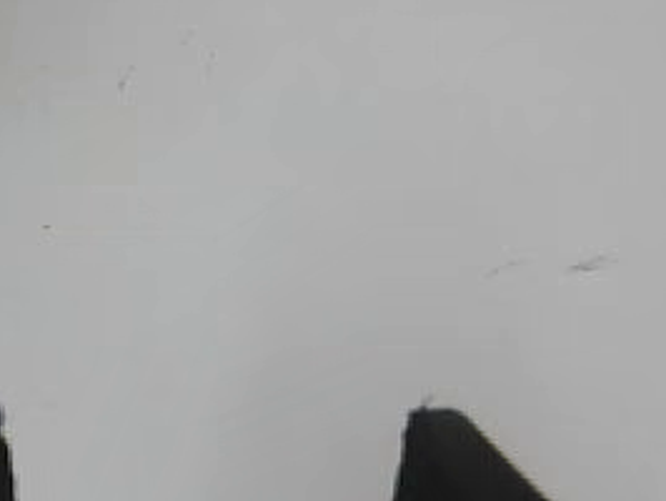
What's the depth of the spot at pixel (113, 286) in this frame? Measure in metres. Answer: 0.374
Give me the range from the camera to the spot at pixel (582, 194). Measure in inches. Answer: 15.8
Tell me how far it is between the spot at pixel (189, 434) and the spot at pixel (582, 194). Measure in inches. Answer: 5.9
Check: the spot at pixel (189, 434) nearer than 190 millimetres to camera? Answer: nope
